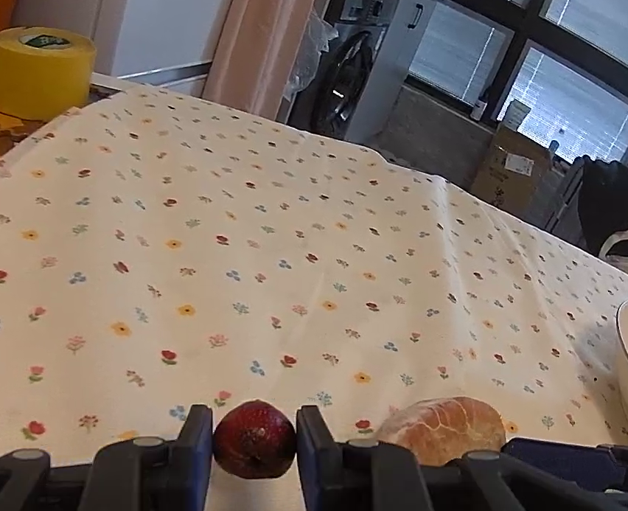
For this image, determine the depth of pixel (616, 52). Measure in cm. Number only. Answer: 230.7
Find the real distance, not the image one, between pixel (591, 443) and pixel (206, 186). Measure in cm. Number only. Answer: 27.4
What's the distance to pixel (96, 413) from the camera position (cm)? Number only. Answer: 16.8
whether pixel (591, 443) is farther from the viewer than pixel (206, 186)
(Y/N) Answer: N
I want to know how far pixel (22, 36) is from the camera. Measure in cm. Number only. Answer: 34.5
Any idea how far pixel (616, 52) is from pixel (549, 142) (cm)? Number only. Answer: 61.3
